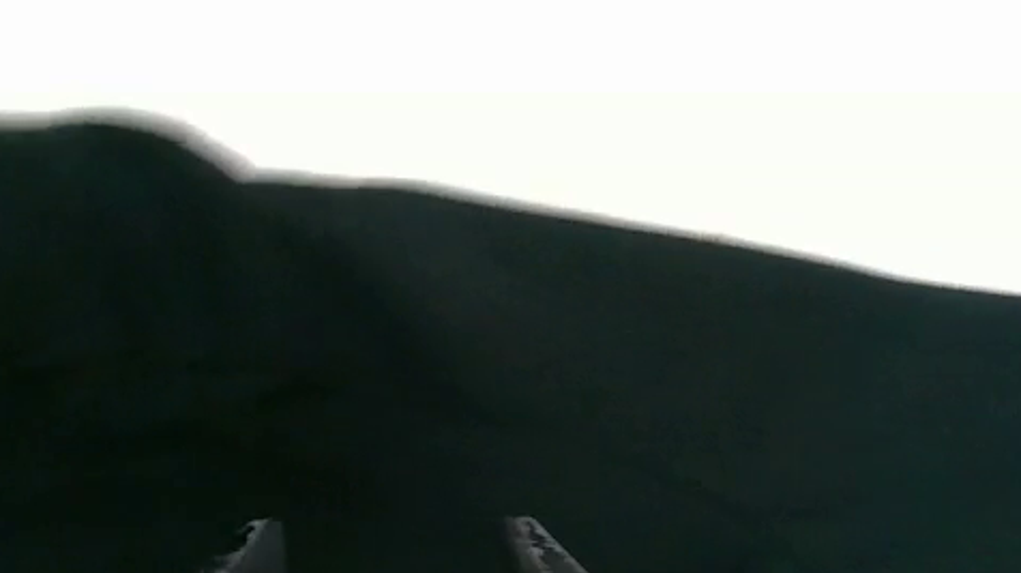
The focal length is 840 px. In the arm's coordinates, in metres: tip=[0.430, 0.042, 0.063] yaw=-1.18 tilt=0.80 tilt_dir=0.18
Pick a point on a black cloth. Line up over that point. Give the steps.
Black cloth: pixel (52, 353)
Going straight down, the gripper lands at: (362, 488)
Error right in the image ~ -0.064 m
Error up in the image ~ 0.031 m
Image right, in the arm's axes = (cos(yaw), sin(yaw)) = (cos(-1.18), sin(-1.18)) = (0.381, -0.925)
Image up, in the arm's axes = (-sin(yaw), cos(yaw)) = (0.925, 0.381)
Move = error right * image right + error up * image up = -0.064 * (0.381, -0.925) + 0.031 * (0.925, 0.381) = (0.004, 0.071) m
Target = tip + move = (0.430, 0.042) + (0.004, 0.071) = (0.434, 0.113) m
Length of the move = sqrt(0.004**2 + 0.071**2) = 0.071 m
Lined up before the move (within 0.02 m)? 0.071 >= 0.02, so no
